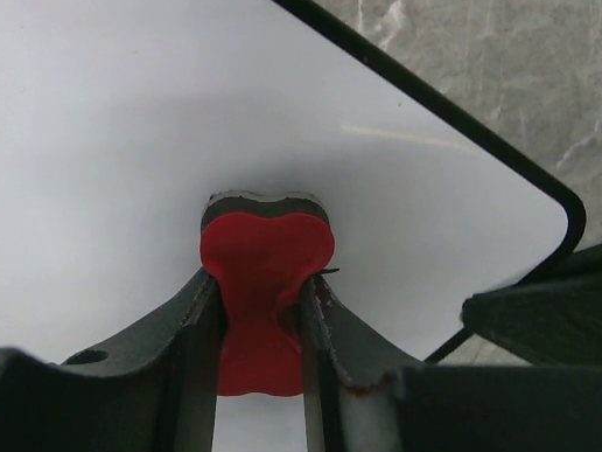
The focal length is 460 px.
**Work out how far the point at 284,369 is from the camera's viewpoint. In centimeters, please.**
Roughly 14.4 cm.

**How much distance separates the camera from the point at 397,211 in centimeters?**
Roughly 15.0 cm.

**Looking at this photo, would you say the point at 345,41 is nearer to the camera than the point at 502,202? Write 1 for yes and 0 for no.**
1

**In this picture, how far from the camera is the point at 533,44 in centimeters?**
Roughly 35.3 cm.

